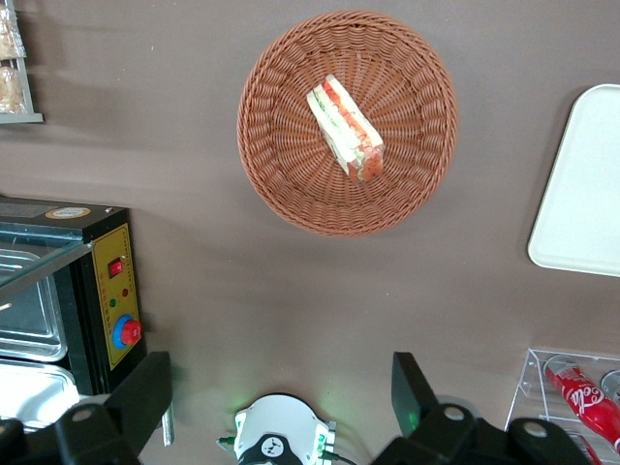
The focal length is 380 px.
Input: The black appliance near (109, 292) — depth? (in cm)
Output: The black appliance near (109, 292) is at a depth of 59 cm.
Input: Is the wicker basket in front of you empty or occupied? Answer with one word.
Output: Occupied
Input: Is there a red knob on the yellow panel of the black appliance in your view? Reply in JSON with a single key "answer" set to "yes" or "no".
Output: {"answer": "yes"}
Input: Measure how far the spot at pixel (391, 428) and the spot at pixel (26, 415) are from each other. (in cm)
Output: The straight-line distance between the spot at pixel (391, 428) and the spot at pixel (26, 415) is 67 cm.
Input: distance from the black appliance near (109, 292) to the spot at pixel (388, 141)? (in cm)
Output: The Euclidean distance from the black appliance near (109, 292) to the spot at pixel (388, 141) measures 49 cm.
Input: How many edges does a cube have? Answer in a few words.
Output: Twelve edges
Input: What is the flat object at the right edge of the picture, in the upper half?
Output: It is a white rectangular tray with rounded corners.
